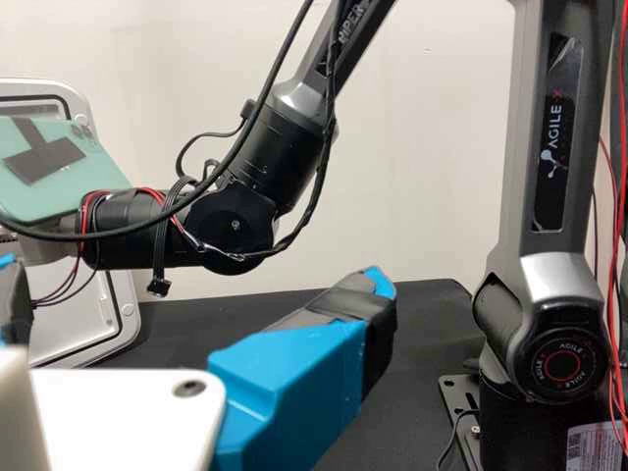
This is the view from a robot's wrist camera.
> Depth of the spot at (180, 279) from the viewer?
Depth: 0.676 m.
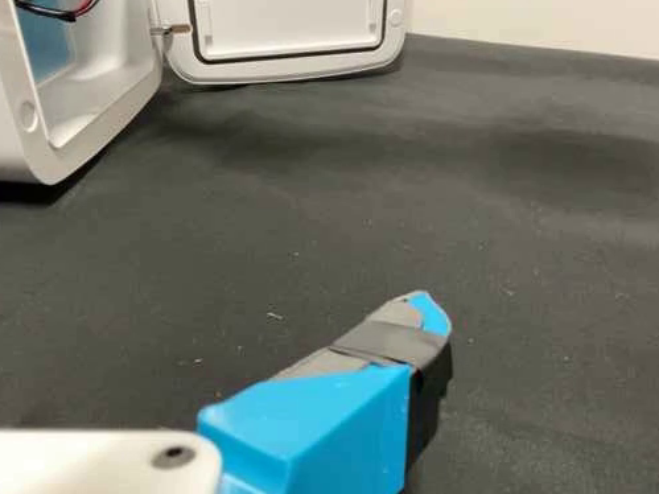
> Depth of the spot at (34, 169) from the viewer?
Depth: 0.275 m.
